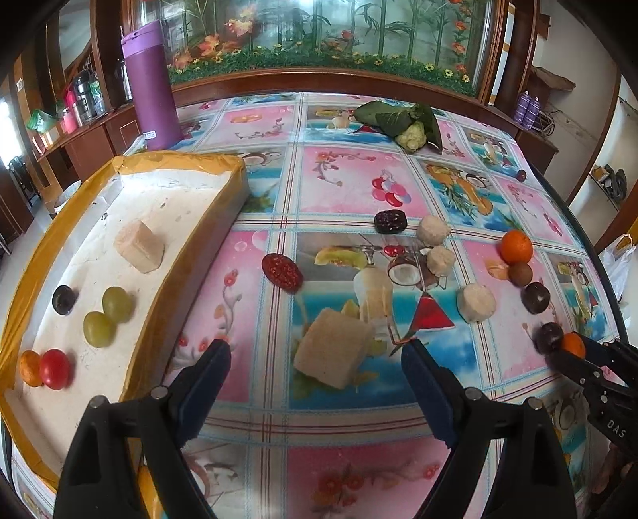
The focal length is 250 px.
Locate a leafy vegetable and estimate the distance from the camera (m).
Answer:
(410, 128), 0.261 m

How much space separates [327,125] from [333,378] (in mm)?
346

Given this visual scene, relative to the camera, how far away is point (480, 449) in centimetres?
4.3

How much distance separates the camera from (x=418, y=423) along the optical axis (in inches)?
4.39

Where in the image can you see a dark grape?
(64, 298)

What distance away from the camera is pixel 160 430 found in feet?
0.16

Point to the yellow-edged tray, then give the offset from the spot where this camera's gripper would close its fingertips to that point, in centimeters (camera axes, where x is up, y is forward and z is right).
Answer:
[191,256], offset (4.6, 0.1, -7.3)

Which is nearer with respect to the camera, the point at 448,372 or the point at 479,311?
the point at 448,372

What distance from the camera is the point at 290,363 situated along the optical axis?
0.13m

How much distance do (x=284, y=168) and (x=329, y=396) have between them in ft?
0.72

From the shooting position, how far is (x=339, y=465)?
0.10 m

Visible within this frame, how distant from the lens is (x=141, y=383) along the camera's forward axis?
0.09 meters

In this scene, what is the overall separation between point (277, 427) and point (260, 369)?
34 mm

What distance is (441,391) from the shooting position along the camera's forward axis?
7.1 cm

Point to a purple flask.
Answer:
[152,83]

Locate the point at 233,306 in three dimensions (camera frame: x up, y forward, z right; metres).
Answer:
(-0.020, 0.151, -0.053)

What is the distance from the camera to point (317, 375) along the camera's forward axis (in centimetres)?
11.0

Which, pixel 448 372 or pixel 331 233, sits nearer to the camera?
pixel 448 372

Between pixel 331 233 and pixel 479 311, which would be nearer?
pixel 479 311

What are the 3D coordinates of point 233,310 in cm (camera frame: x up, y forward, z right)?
(-2.2, 15.0, -5.2)

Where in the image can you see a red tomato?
(55, 368)

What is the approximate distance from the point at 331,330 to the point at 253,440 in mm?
74

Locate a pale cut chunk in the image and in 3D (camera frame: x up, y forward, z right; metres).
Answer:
(332, 353), at (-0.035, 0.106, 0.008)
